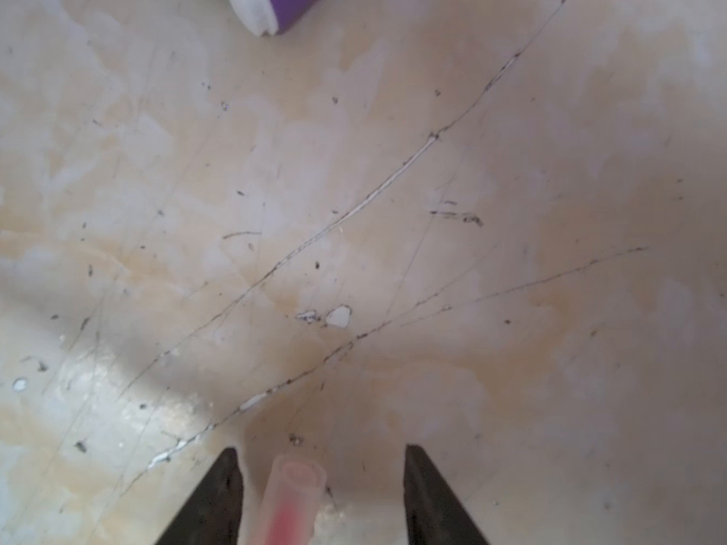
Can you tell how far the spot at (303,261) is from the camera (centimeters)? approximately 10.3 centimetres
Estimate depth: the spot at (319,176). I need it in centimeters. approximately 10.3 centimetres
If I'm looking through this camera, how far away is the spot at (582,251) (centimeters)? approximately 12.2 centimetres
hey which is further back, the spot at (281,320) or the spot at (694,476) the spot at (694,476)
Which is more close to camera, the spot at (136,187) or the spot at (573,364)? the spot at (136,187)
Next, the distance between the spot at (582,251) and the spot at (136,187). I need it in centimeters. approximately 13.3 centimetres
